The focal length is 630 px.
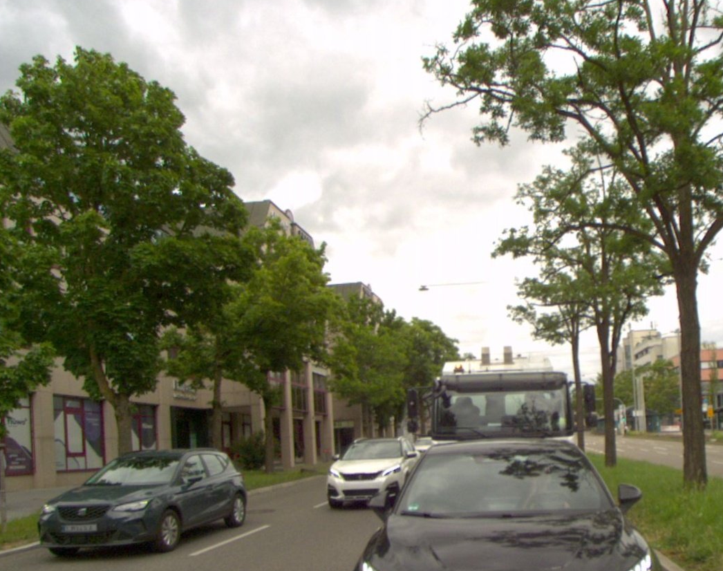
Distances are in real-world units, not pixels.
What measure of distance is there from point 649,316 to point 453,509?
15.7m

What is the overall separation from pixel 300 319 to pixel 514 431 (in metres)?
16.3

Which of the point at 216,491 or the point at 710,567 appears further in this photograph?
the point at 216,491

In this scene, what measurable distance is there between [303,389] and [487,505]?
35858 mm

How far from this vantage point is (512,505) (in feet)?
18.9

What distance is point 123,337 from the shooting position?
17048mm

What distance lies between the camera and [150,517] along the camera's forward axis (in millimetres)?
9265

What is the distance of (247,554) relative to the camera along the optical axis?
952cm

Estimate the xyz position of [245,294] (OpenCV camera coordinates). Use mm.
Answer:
(-3831, 538, 24285)

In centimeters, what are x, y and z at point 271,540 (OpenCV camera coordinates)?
(-152, 441, 1078)

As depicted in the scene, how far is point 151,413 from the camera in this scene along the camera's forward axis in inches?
1255

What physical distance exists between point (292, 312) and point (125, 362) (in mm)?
7620

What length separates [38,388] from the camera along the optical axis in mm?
13367

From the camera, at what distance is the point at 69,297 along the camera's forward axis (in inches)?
802

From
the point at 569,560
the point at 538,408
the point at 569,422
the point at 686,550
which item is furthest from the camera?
the point at 538,408

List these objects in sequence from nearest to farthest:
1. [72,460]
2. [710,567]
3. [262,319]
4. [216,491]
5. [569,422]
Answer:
[710,567] < [569,422] < [216,491] < [262,319] < [72,460]

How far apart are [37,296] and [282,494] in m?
8.27

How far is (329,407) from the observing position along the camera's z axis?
45234mm

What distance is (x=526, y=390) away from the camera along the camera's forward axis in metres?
9.01

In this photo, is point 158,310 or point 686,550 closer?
point 686,550

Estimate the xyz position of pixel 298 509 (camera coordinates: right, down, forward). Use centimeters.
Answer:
(-150, 551, 1538)

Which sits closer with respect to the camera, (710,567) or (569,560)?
(569,560)

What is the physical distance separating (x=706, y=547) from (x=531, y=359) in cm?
587
